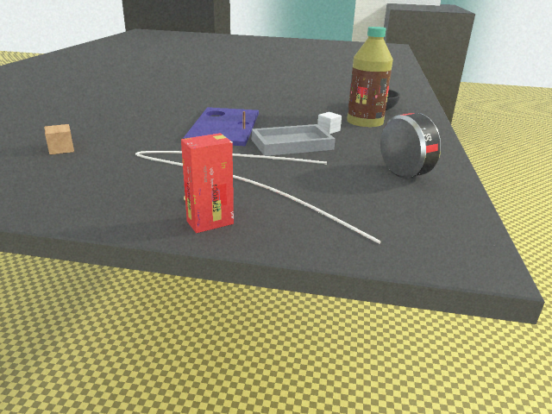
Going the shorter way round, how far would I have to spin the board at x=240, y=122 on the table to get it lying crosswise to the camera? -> 85°
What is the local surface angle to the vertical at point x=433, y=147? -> 15°
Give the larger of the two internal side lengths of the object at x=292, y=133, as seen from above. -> 0.101 m
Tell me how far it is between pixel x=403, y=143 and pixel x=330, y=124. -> 0.191 m
